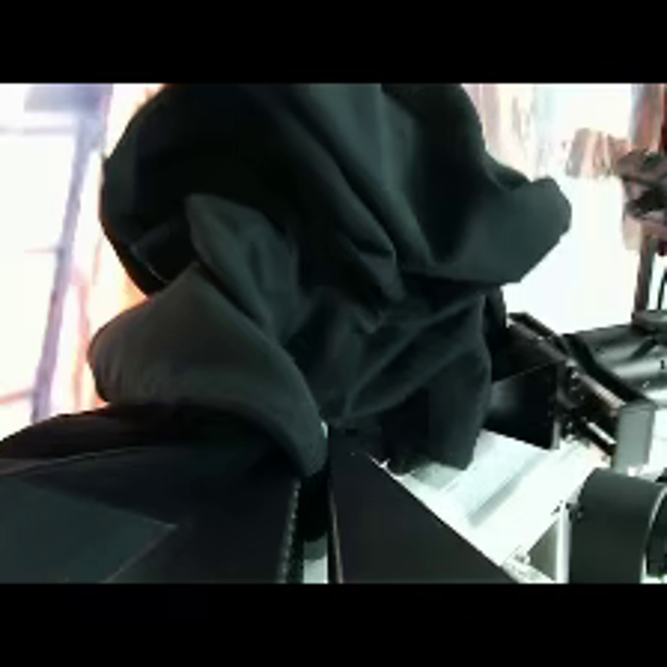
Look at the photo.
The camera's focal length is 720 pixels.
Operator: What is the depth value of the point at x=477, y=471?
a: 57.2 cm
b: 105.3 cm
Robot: a
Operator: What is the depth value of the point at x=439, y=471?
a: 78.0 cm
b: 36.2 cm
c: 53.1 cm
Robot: c
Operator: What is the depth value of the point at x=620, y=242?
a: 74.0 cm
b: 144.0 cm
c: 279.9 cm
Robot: a
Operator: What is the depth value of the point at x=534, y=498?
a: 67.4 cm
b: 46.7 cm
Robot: a
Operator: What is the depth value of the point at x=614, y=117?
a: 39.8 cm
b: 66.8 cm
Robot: b
